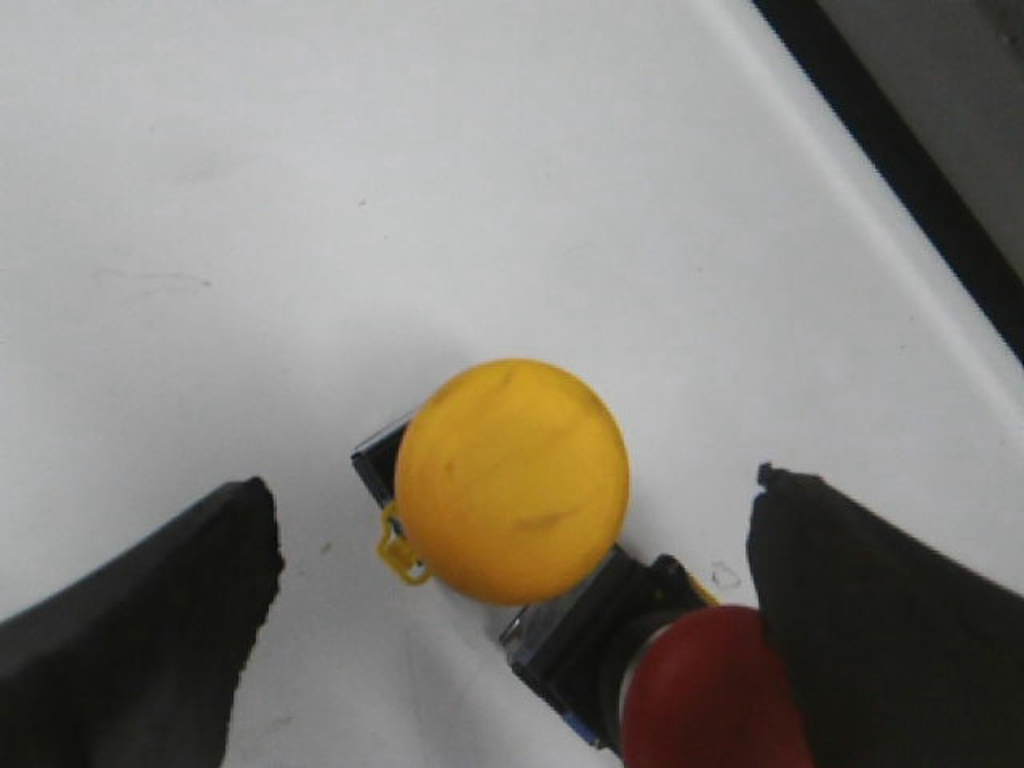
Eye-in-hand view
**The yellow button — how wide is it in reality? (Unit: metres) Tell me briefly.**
Best guess: 0.039 metres.

